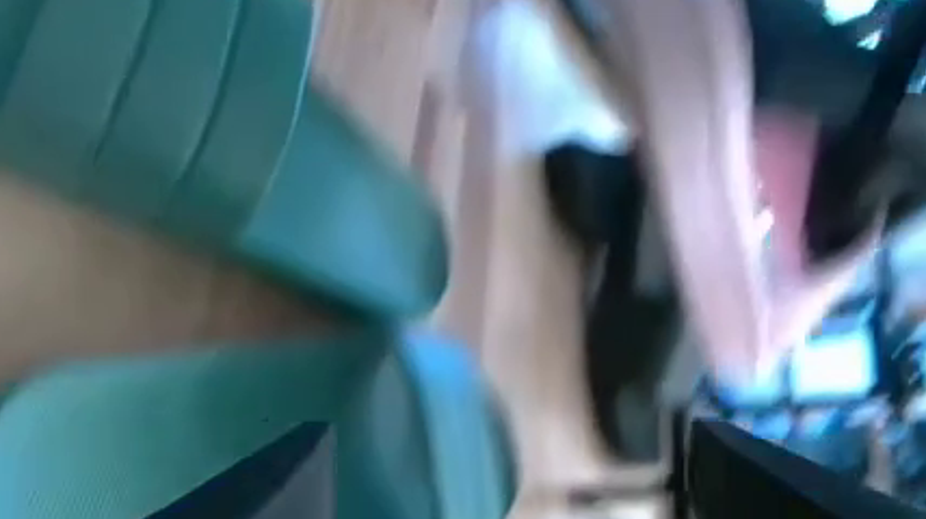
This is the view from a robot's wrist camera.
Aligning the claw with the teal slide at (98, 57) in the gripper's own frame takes 111 millimeters left and 59 millimeters up.
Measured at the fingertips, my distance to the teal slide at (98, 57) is 169 millimeters.
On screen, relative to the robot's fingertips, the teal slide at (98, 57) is higher.
